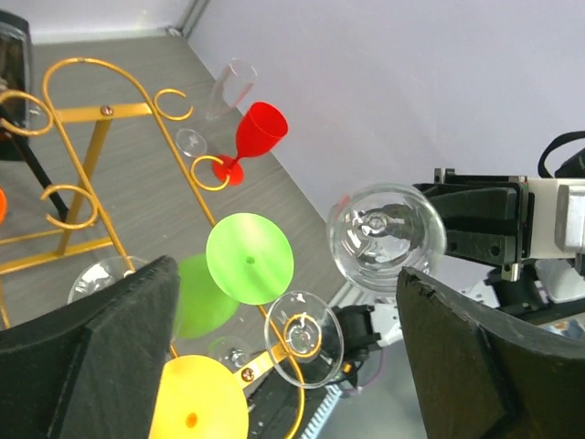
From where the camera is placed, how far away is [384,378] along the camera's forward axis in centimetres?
81.7

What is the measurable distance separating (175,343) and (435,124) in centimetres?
62.2

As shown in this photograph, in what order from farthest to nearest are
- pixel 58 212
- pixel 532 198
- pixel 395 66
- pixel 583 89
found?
pixel 395 66 → pixel 583 89 → pixel 58 212 → pixel 532 198

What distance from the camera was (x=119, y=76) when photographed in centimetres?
77.7

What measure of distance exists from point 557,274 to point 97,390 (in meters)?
0.574

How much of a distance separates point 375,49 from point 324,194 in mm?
332

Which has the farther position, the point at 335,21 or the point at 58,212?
the point at 335,21

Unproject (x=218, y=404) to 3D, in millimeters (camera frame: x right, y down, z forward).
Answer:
(-47, 118, 251)

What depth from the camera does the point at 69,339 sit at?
0.243 feet

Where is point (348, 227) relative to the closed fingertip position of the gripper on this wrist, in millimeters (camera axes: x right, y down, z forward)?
(31, -15, 59)

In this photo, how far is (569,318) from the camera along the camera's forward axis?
1.779ft

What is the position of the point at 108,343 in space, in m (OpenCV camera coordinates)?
(-0.041, 0.028, 0.089)

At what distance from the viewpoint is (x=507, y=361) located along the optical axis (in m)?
0.069

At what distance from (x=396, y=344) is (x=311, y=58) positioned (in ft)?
2.177

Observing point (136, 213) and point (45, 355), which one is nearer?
point (45, 355)

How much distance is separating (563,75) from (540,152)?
0.433ft

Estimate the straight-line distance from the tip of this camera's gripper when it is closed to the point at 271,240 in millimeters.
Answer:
182

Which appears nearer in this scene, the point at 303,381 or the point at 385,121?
the point at 303,381

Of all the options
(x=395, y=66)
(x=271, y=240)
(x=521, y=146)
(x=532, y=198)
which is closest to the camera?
(x=532, y=198)

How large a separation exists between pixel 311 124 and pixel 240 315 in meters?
0.475

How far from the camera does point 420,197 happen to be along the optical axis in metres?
0.202

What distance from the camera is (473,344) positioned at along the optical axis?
82 millimetres

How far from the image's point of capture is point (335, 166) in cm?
93.5

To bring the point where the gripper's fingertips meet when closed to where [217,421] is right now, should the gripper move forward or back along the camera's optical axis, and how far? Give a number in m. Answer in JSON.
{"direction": "forward", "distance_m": 0.096}

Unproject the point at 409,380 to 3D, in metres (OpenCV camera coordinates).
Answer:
(0.260, 0.354, 0.864)

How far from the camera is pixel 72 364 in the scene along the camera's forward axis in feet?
0.245

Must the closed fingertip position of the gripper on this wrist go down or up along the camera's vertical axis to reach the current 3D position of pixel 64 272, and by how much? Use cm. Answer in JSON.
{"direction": "down", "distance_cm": 5.4}
